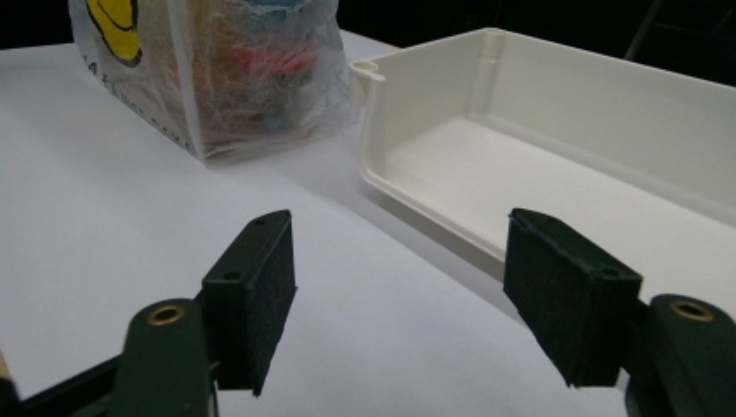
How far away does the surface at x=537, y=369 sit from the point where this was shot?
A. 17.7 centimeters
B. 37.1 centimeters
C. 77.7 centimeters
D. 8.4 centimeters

A

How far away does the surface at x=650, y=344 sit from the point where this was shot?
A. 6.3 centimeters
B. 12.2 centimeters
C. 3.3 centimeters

A

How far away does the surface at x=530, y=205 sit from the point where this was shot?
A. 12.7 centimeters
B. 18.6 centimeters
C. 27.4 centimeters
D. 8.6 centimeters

C

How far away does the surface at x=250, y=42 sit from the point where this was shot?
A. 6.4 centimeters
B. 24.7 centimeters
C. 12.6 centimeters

B

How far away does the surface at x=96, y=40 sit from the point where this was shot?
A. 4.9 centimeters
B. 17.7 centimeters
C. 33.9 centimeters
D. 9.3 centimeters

C

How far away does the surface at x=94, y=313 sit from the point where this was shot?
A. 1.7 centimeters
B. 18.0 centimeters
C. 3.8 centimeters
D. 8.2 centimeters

B

